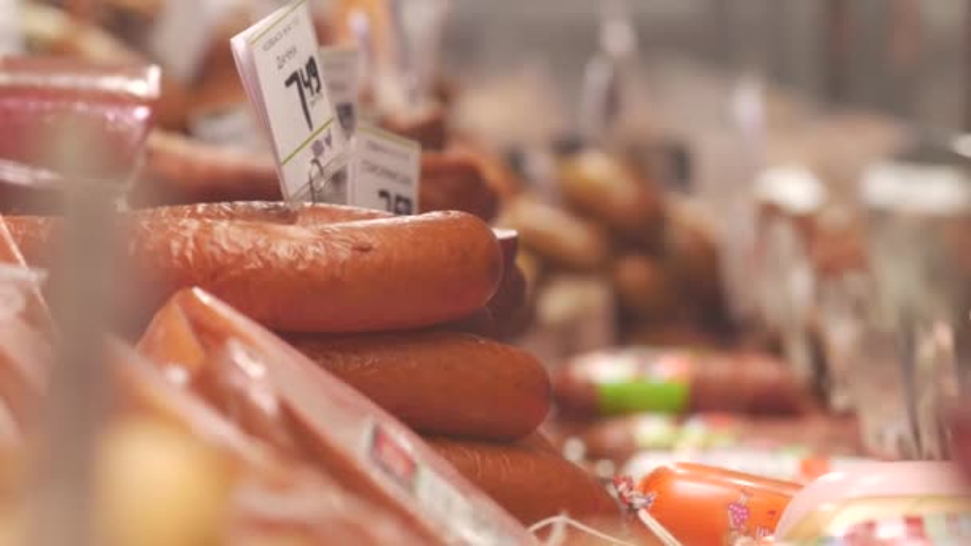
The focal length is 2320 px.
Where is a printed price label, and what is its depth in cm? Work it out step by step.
Location: (385, 171)
Edge pixels: (371, 126), (398, 213)
Size in pixels = sqrt((398 - 371)^2 + (213 - 126)^2) = 91 px
Real size: about 4.5 cm
Distance from the camera = focal length * real size / size in pixels = 2320 * 4.5 / 91 = 114.7 cm
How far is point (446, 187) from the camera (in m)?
1.287
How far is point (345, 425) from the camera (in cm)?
84.7
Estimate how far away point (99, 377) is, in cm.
71.0
